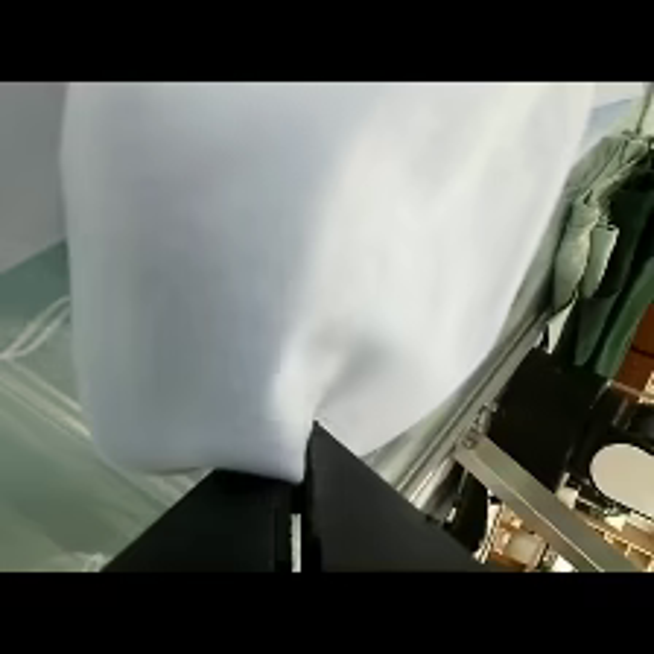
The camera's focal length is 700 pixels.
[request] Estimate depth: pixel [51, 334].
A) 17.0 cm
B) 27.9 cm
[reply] A)
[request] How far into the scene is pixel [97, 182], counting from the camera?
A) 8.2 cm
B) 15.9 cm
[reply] B)
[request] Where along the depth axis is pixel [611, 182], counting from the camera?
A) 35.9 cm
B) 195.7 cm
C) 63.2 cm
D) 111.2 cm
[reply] C)
